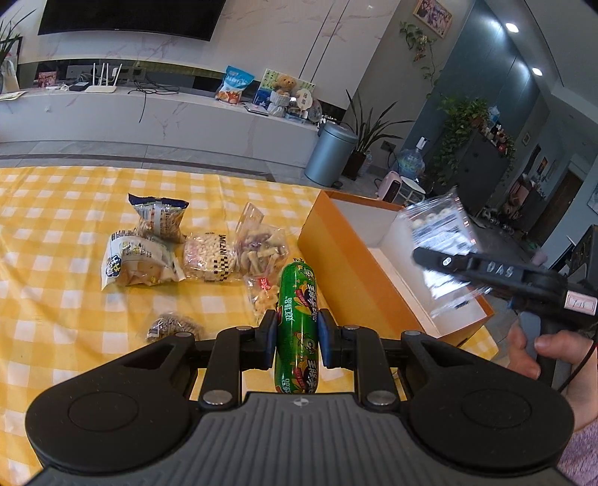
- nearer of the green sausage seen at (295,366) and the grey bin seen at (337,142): the green sausage
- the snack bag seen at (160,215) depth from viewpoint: 32.1 centimetres
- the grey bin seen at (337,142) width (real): 23.3 centimetres
